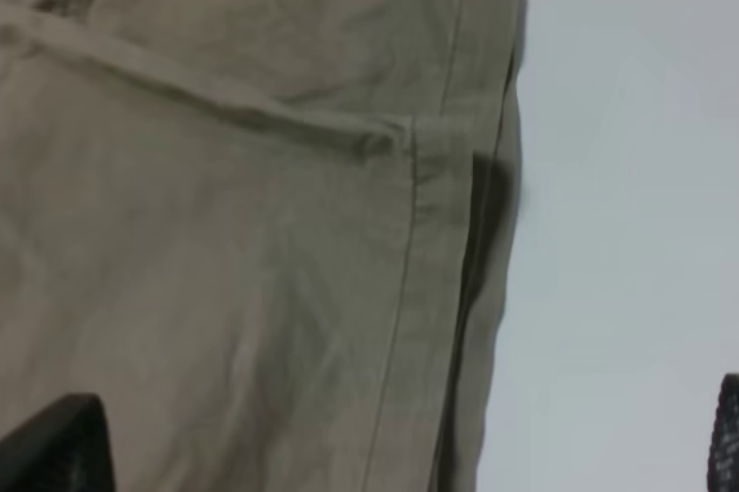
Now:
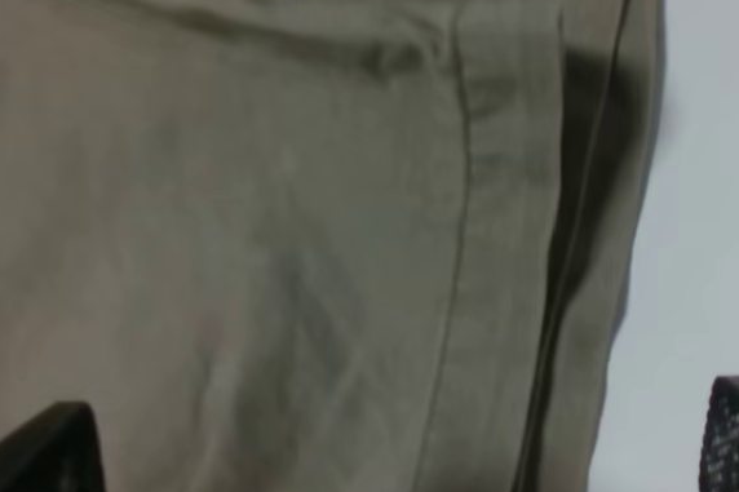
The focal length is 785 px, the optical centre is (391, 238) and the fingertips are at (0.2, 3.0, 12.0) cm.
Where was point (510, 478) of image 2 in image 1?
[438, 416]
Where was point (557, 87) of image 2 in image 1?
[467, 166]
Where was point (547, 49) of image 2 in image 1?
[465, 141]
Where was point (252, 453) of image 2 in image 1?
[265, 403]
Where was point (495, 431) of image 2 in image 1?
[428, 387]
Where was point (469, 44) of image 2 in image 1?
[422, 137]
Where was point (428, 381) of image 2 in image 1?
[385, 353]
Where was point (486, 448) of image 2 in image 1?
[422, 399]
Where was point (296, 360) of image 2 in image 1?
[294, 343]
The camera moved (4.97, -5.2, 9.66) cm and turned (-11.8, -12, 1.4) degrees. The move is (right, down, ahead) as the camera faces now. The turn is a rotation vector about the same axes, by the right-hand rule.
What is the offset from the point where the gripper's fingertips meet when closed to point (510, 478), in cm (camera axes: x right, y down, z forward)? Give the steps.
In image 1: (438, 416)
Lens distortion: small
Without the rotation = (438, 416) rotated by (11.8, 12, -1.4) degrees = (607, 251)
Parallax in y = 251 - 478 = -227 px
Pixels from centre = 251 - 238 = 13 px
Depth = (focal length · move down - pixels from centre · move ahead) / parallax = (785 · (-5.2) - 13 · 9.66) / (-227) = (-4082 - 125.58) / (-227) = -4207.58 / (-227) = 18.5 cm
Right of the camera = (x - centre x) · depth / focal length = (510 - 391) · 18.5 / 785 = 2.8 cm
Down from the camera = (y - centre y) · depth / focal length = (478 - 238) · 18.5 / 785 = 5.7 cm
From the fingertips = (right, down, depth) - fingertips = (2.8, 5.7, 18.5) - (0.2, 3.0, 12.0) = (2.6, 2.7, 6.5) cm
Between the fingers? no
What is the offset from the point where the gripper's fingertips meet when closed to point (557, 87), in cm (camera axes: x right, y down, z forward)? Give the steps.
In image 1: (467, 166)
Lens distortion: small
Without the rotation = (467, 166) rotated by (11.8, 12, -1.4) degrees = (643, -15)
Parallax in y = -15 - 87 = -102 px
Pixels from centre = -15 - 238 = -253 px
Depth = (focal length · move down - pixels from centre · move ahead) / parallax = (785 · (-5.2) - (-253) · 9.66) / (-102) = (-4082 - (-2443.98)) / (-102) = -1638.02 / (-102) = 16.1 cm
Right of the camera = (x - centre x) · depth / focal length = (557 - 391) · 16.1 / 785 = 3.4 cm
Down from the camera = (y - centre y) · depth / focal length = (87 - 238) · 16.1 / 785 = -3.1 cm
From the fingertips = (right, down, depth) - fingertips = (3.4, -3.1, 16.1) - (0.2, 3.0, 12.0) = (3.2, -6.1, 4.1) cm
Between the fingers? no
